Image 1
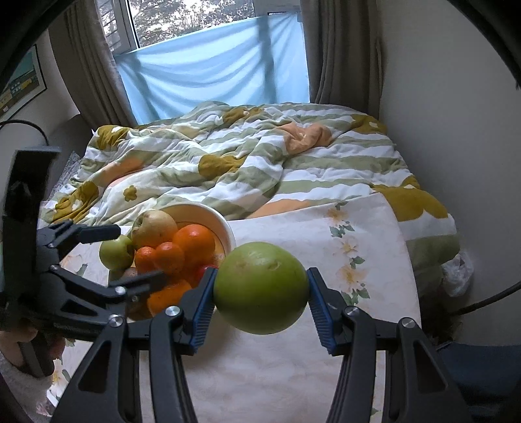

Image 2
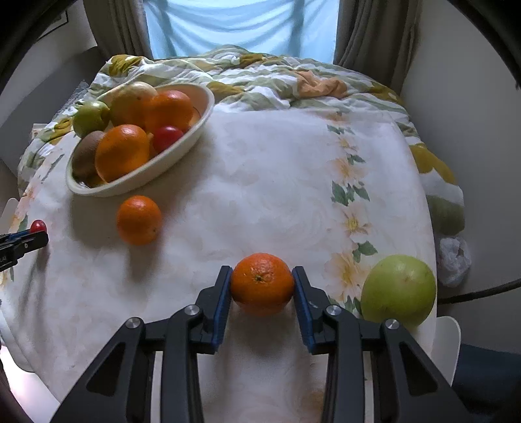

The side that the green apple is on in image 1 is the left.
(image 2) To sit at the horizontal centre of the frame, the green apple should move left.
